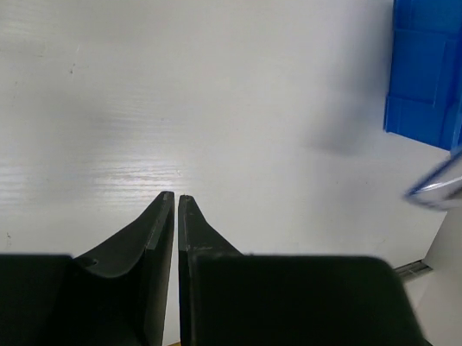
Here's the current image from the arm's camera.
Does the blue bin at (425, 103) lie on the left-hand or right-hand side of the gripper? Reply in plain English.
I'd say right.
In the direction the gripper is pointing, how far off is the blue bin? Reply in plain English.
8.2 in in the pointing direction.
